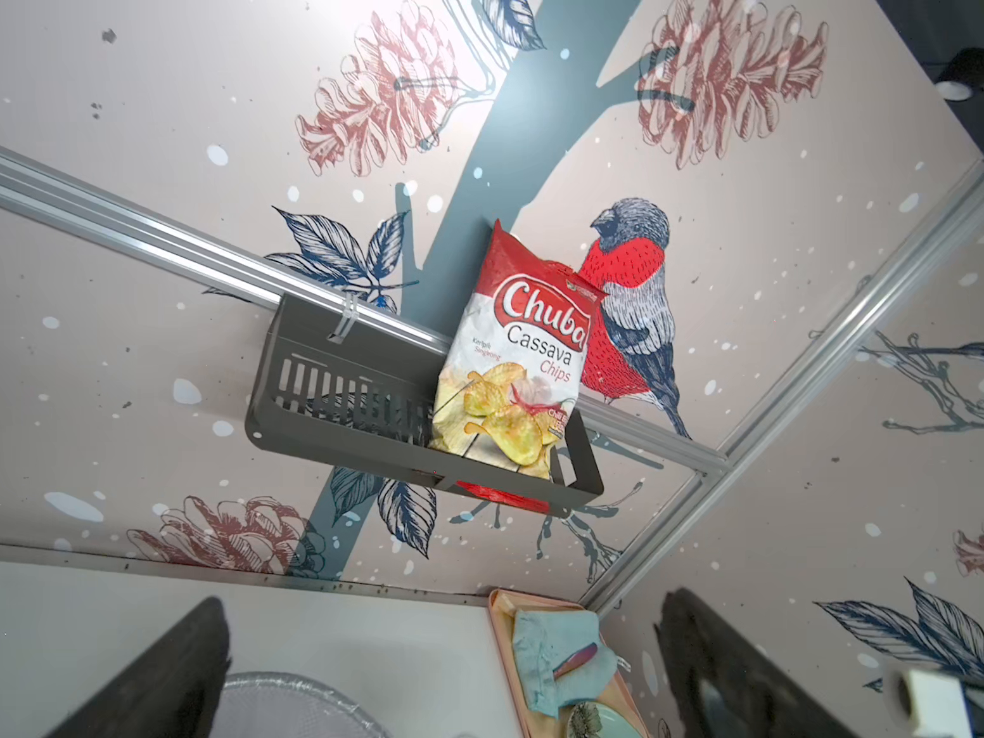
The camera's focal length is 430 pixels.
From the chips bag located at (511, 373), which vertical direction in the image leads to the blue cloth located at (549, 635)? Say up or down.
down

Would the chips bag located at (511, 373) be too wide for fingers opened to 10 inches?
No

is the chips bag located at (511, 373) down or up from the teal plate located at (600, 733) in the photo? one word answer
up

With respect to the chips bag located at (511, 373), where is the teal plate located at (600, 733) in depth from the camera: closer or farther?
farther

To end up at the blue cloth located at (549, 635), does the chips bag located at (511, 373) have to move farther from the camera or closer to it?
farther

